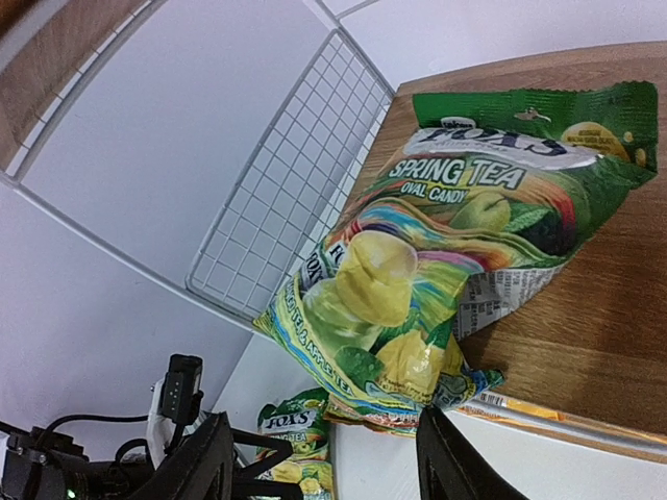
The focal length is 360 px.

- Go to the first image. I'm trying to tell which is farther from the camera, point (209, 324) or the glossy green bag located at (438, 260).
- point (209, 324)
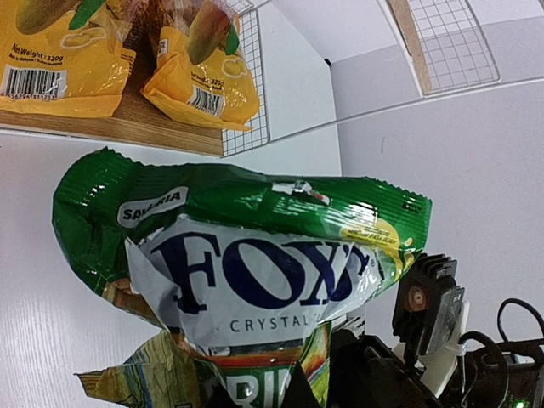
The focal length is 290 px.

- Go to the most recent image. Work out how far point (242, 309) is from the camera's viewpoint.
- roughly 6.4cm
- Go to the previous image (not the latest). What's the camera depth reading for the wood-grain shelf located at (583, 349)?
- roughly 9.6cm
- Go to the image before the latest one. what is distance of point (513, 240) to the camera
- roughly 9.4cm
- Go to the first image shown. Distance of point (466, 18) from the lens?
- roughly 43.9cm
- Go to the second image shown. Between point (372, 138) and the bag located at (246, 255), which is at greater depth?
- point (372, 138)
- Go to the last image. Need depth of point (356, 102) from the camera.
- roughly 76.4cm
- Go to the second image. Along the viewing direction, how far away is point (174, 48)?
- roughly 20.9cm
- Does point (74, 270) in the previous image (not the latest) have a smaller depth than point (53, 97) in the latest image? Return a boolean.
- false
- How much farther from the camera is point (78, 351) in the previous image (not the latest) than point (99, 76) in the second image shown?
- 28.9cm
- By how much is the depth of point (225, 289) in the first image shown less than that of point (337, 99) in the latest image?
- 62.6cm
